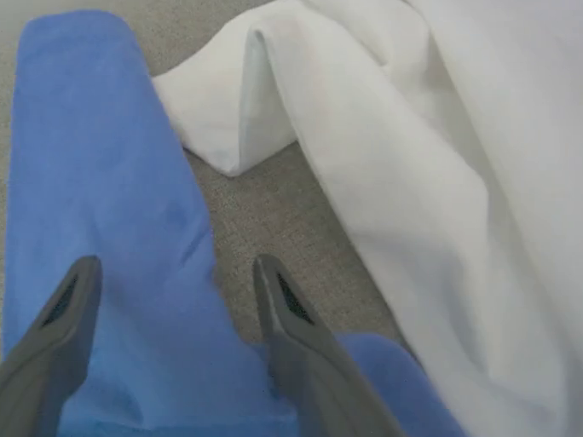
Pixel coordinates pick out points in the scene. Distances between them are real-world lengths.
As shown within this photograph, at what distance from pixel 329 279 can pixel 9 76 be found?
17.4 centimetres

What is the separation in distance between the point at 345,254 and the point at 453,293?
0.116 feet

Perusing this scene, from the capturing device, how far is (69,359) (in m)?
0.072

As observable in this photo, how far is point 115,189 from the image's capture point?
0.136 metres

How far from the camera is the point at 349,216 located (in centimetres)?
14.1

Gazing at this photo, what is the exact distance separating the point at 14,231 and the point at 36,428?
9.4 centimetres

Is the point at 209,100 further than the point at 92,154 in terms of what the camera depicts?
Yes

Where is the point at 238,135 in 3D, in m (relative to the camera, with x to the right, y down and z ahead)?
(-0.020, -0.031, 0.157)

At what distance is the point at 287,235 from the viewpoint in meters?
0.152

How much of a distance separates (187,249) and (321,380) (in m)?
0.068

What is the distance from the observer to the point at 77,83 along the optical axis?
0.512 ft

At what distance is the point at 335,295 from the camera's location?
14.4 cm

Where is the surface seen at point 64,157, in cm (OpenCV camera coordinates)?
(-8.3, -2.3, 14.2)

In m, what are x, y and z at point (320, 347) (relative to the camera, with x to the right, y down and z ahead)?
(0.005, 0.024, 0.081)

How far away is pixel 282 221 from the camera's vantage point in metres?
0.155

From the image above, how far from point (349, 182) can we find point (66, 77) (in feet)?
0.393

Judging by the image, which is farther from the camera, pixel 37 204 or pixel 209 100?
pixel 209 100

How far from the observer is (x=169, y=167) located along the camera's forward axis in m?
0.141

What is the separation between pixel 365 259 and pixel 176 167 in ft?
0.228

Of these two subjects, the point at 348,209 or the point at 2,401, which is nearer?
the point at 2,401

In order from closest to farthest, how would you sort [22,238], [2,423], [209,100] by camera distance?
[2,423] < [22,238] < [209,100]

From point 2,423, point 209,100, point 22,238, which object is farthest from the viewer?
point 209,100

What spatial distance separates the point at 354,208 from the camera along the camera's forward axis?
140mm
